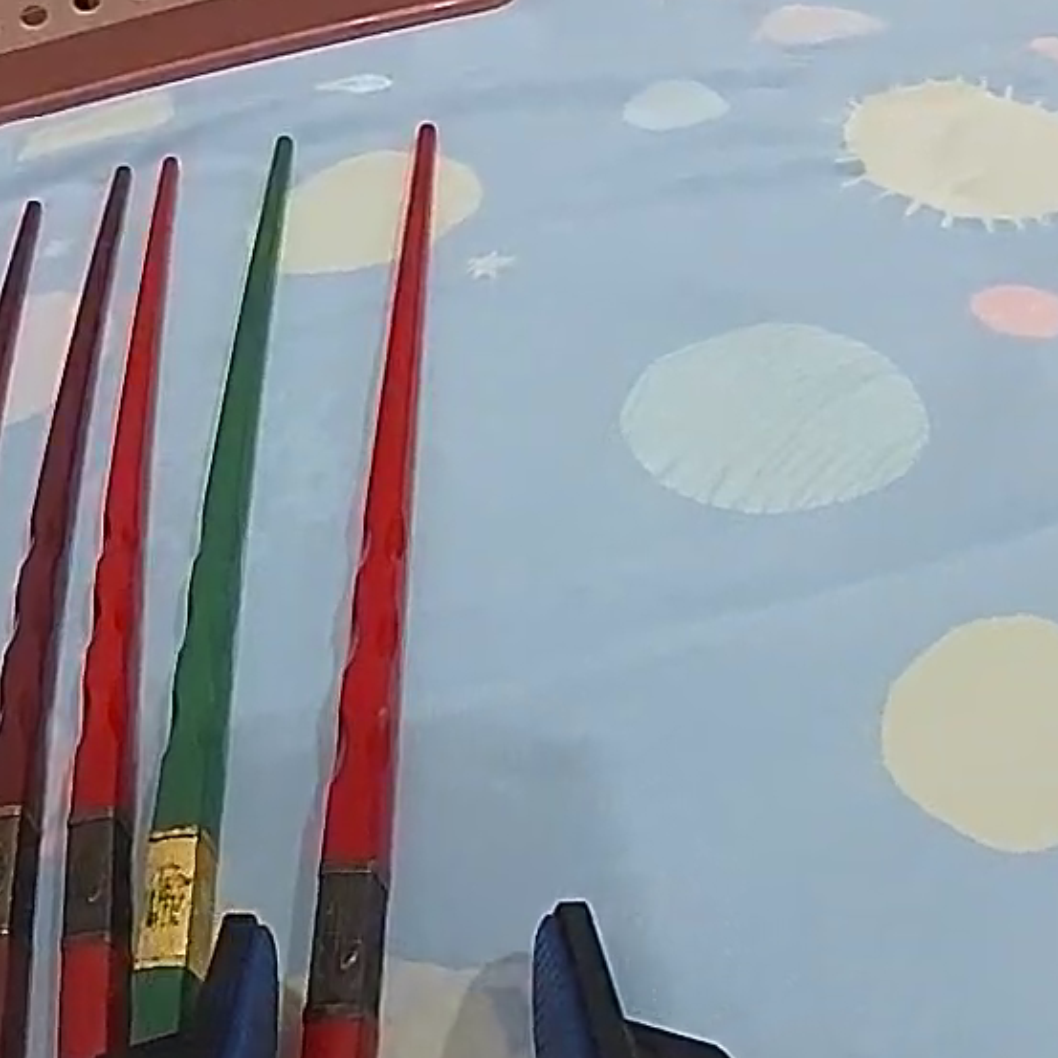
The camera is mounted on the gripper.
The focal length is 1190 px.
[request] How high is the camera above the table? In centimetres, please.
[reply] 12.0
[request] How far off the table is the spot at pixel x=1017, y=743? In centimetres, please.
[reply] 0.0
